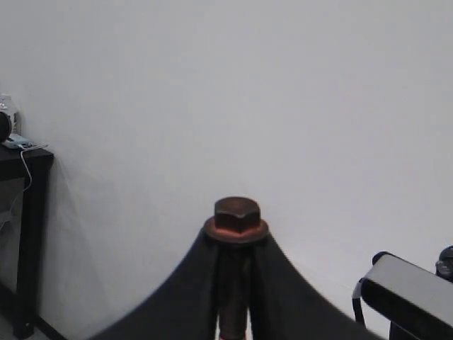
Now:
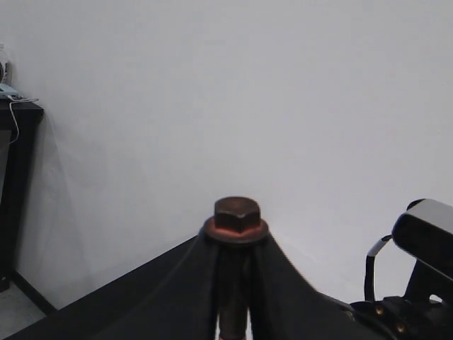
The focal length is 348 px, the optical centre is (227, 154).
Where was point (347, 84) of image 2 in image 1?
[340, 101]
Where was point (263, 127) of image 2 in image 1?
[265, 150]
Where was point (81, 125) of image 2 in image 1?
[90, 165]
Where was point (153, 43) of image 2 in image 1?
[151, 81]
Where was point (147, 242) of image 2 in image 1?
[164, 275]
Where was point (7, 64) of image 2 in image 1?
[16, 114]
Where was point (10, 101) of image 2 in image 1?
[21, 150]
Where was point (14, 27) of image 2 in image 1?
[19, 79]
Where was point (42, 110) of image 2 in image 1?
[52, 154]
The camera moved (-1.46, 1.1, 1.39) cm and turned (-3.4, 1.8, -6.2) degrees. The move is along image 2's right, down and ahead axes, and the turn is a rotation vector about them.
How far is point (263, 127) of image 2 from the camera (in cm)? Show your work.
In image 1: (265, 150)
Lens distortion: small
With the camera's turn undone = (265, 150) rotated by (3.4, -1.8, 6.2) degrees = (255, 133)
Shift in x = 255 − 263 = -8 px, too small to triangulate
Estimated depth ≈ 68.6 cm
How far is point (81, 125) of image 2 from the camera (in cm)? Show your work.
In image 1: (90, 165)
Lens distortion: small
With the camera's turn undone = (90, 165) rotated by (3.4, -1.8, 6.2) degrees = (78, 129)
Shift in y = 129 − 125 = 4 px, too small to triangulate
Estimated depth ≈ 98.4 cm
